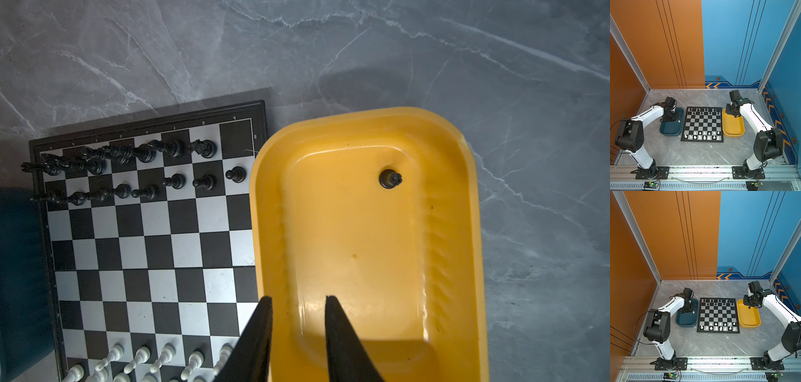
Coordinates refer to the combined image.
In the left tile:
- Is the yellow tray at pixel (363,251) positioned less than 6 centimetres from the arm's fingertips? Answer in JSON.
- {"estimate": false}
